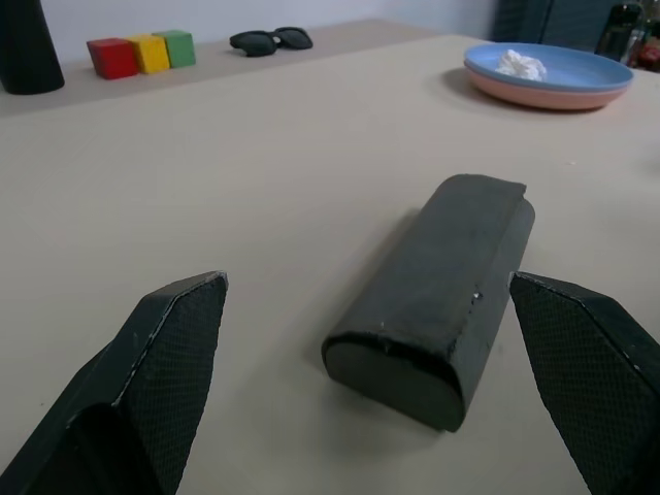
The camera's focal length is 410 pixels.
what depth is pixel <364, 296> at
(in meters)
Close to 0.168 m.

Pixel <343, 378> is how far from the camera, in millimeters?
Pixel <343, 378> sits about 163 mm away.

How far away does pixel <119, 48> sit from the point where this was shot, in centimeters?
Depth: 50.6 cm.

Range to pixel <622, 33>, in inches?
The camera is 39.2 in from pixel <622, 33>.

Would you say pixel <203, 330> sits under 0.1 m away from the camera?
Yes.

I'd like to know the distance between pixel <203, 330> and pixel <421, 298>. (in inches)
Around 4.0 in, point to point.

